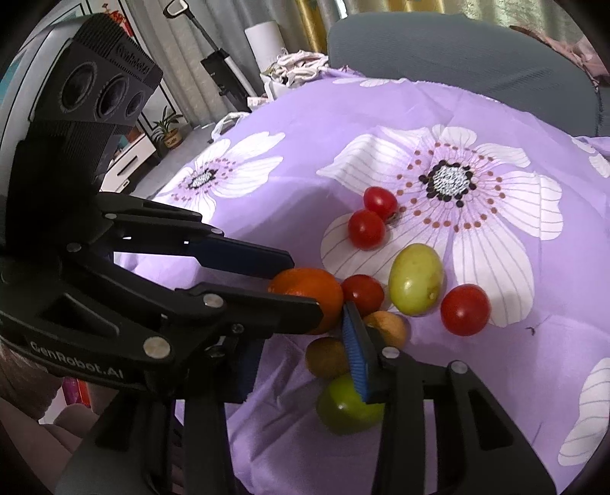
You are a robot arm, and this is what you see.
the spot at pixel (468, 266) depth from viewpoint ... 13.7 cm
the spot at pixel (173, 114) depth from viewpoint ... 172.7 cm
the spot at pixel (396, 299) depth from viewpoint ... 12.5 cm
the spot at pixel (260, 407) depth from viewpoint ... 10.1 cm
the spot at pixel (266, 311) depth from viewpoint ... 8.5 cm
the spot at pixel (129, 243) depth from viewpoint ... 9.8 cm
